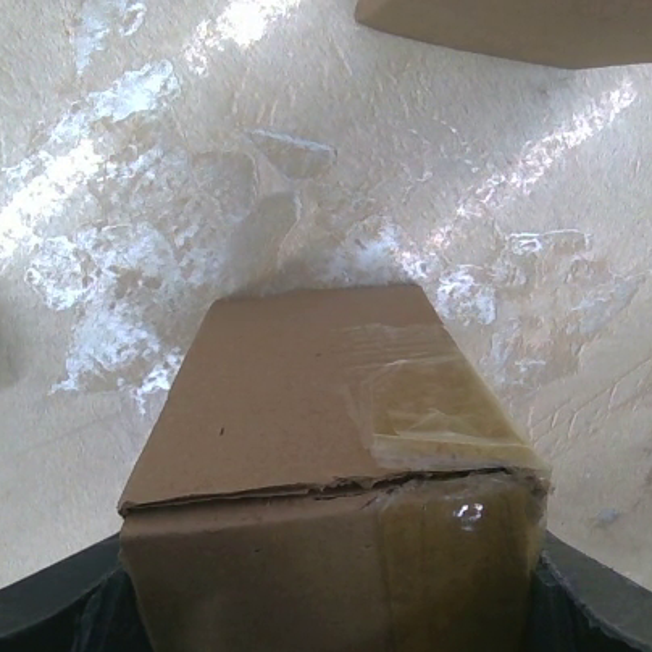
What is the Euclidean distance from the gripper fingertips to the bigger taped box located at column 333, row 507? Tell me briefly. 0.061 metres in a straight line.
